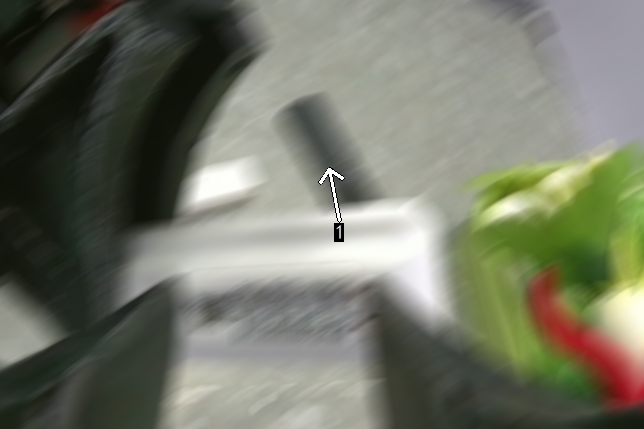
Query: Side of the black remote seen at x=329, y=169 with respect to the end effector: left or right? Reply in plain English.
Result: Going by the photo, right.
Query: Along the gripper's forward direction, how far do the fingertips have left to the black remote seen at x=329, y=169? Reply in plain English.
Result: Estimated 30.0 centimetres.
